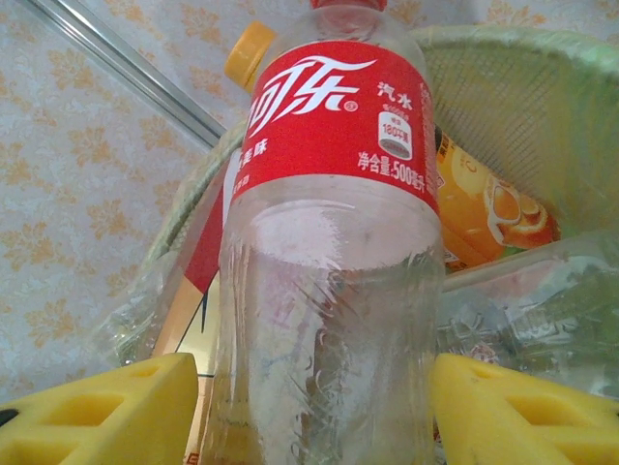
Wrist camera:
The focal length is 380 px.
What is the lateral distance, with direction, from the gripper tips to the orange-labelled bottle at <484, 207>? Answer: right by 8.7 cm
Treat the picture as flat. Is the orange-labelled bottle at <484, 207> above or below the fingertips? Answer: above
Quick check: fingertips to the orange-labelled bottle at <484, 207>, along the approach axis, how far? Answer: 11.0 cm
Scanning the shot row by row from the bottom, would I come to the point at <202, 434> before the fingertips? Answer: yes
